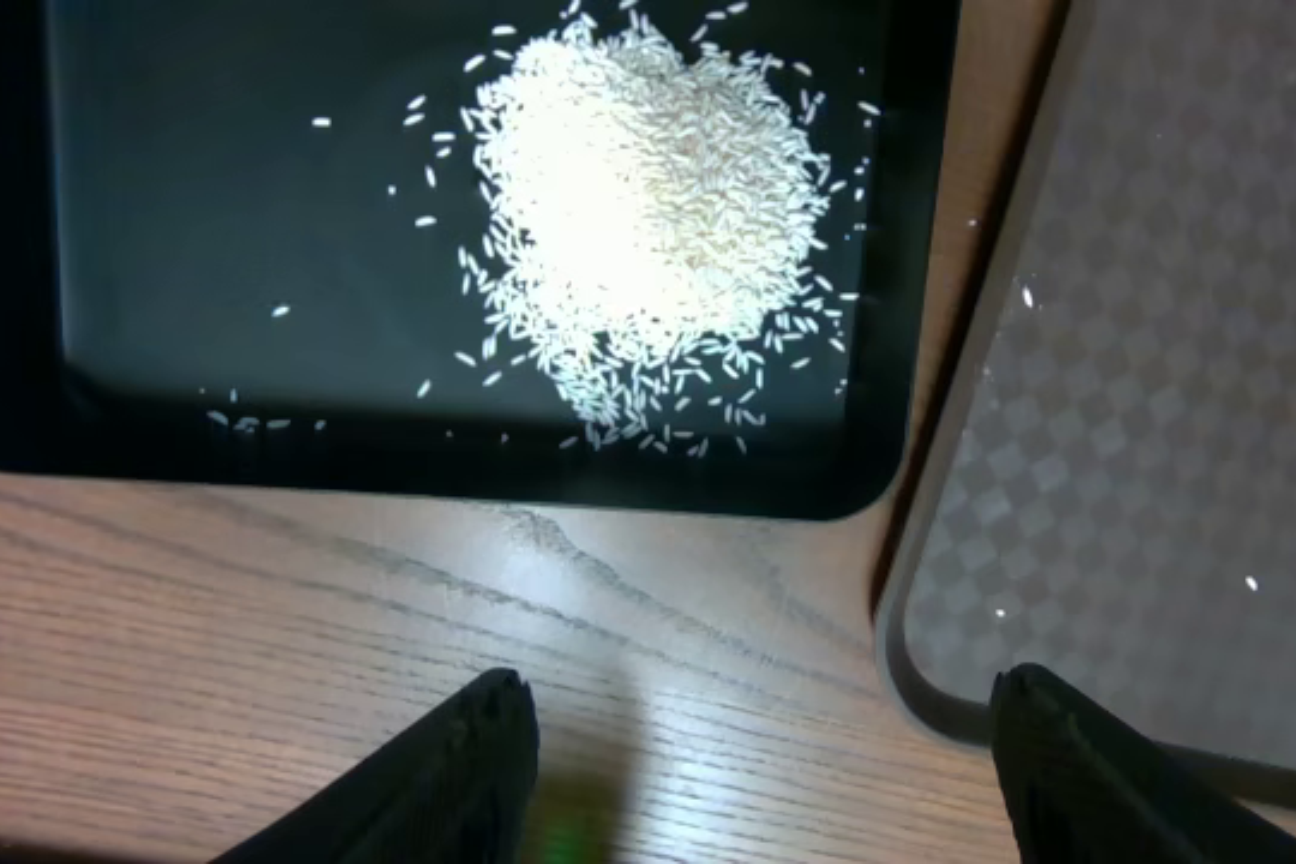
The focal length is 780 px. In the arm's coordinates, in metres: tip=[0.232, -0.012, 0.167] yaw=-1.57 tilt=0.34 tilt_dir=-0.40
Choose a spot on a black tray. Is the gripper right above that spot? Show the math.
Black tray: pixel (188, 212)
Spot straight below the gripper: (682, 457)
Offset right in the picture ~ -0.151 m
Offset up in the picture ~ 0.077 m
Picture right, in the arm's axes = (cos(yaw), sin(yaw)) = (cos(-1.57), sin(-1.57)) = (0.001, -1.000)
Picture up, in the arm's axes = (-sin(yaw), cos(yaw)) = (1.000, 0.001)
Move = offset right * picture right + offset up * picture up = -0.151 * (0.001, -1.000) + 0.077 * (1.000, 0.001) = (0.077, 0.151) m
Target = tip + move = (0.232, -0.012) + (0.077, 0.151) = (0.309, 0.139) m
Length of the move = sqrt(0.077**2 + 0.151**2) = 0.169 m
Lined up (within 0.02 m)? 0.169 >= 0.02, so no
